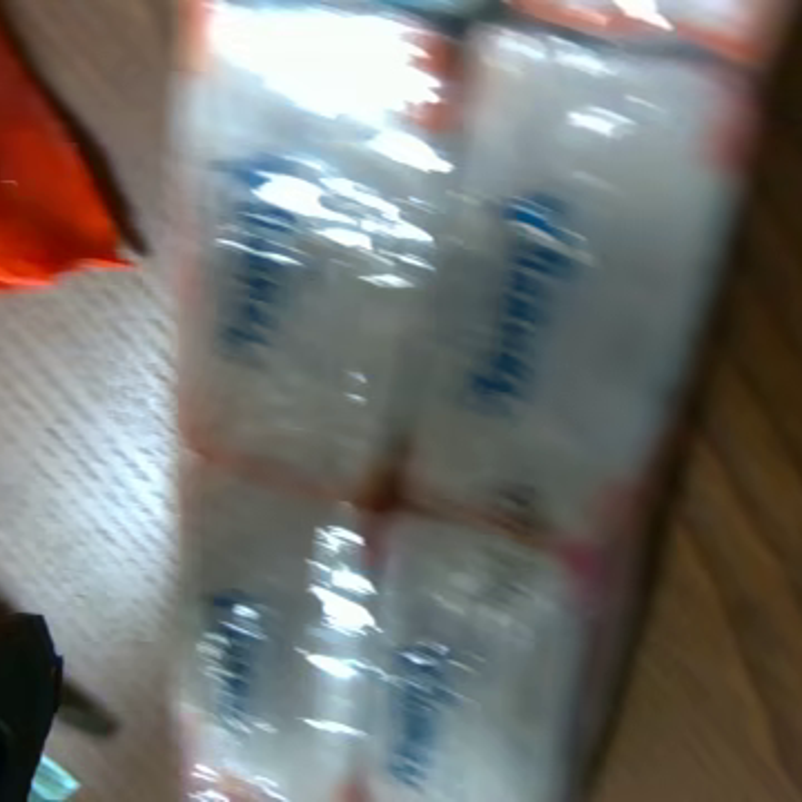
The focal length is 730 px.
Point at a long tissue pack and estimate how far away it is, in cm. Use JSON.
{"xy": [464, 159], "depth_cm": 13.6}
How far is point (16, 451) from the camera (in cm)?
17.1
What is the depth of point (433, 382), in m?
0.15
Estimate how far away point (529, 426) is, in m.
0.16
